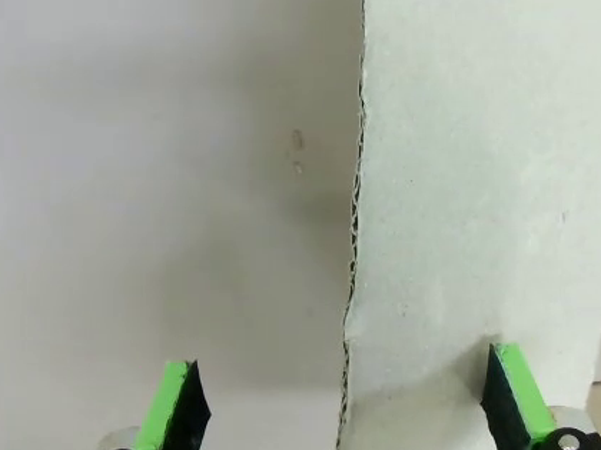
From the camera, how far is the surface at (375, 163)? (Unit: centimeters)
approximately 12.7cm
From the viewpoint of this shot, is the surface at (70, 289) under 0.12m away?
no
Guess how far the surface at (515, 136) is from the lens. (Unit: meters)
approximately 0.135m
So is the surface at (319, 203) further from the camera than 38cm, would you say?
no
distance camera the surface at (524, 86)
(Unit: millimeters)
approximately 133mm
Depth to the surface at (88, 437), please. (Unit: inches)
approximately 10.8in
